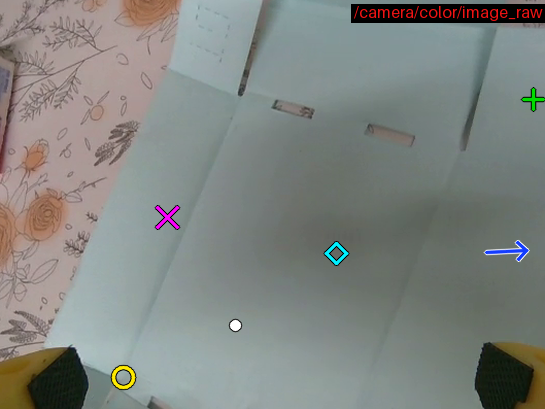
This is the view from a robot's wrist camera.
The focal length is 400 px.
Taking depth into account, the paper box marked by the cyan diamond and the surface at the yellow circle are 4.5 in apart.
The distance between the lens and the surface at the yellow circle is 7.3 in.
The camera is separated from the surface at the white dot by 6.8 in.
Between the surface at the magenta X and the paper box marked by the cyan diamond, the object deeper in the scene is the surface at the magenta X.
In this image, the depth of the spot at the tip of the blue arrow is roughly 5.5 in.
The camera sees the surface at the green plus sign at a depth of 6.0 in.
